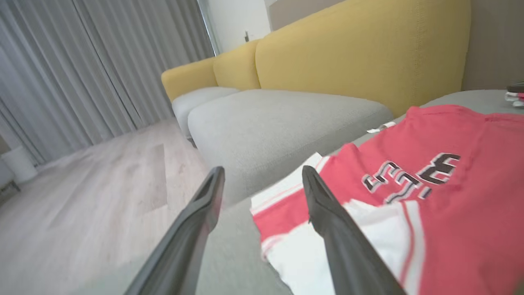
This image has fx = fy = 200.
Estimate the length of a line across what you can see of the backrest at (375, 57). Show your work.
Real size ≈ 109.5 cm
Endpoints: (255, 57), (465, 57)
Size in the image = 465 - 255 = 210 px
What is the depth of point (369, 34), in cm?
63.3
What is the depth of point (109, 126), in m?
2.880
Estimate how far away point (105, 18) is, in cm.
248.5
